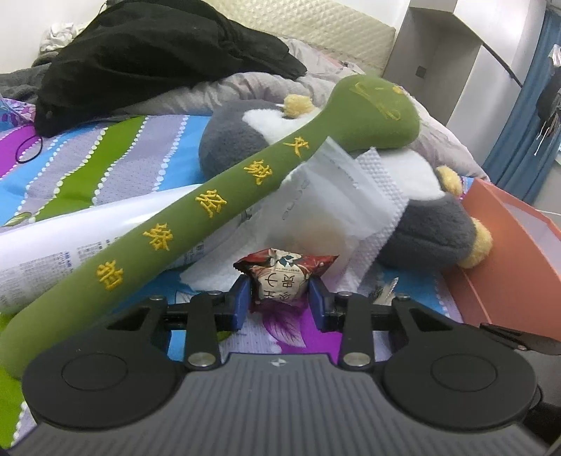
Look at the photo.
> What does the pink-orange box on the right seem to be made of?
It seems to be made of cardboard.
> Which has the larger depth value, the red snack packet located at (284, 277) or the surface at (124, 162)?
the surface at (124, 162)
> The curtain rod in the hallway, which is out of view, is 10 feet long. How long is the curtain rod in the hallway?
10 feet
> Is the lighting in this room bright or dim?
Fairly bright
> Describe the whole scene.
A dark gripper holds a small red, shiny packet over a bed with a colourful striped sheet. A long green stick-shaped object with yellow markings lies across the bed, with white packaging and a grey and white plush toy behind it. A black cloth, a padded cream headboard and a cabinet are in the background, and an open box is on the right.
